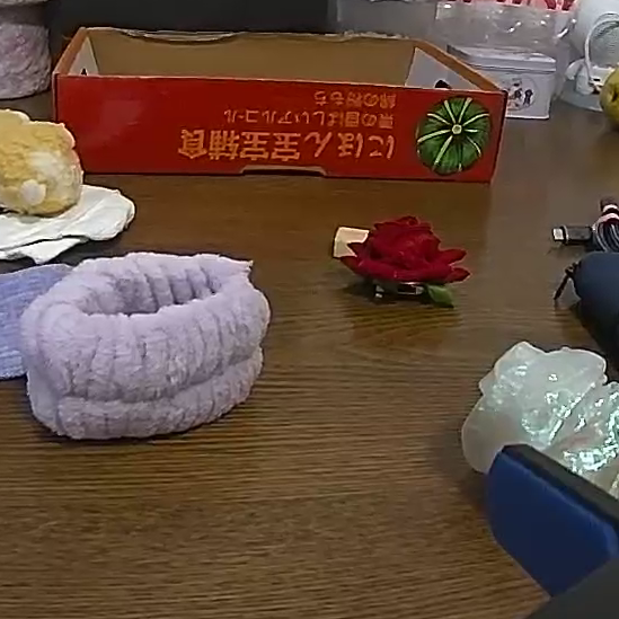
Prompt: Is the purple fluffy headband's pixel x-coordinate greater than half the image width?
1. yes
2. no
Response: 2. no

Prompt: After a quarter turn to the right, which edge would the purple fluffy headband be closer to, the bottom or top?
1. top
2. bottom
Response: 1. top

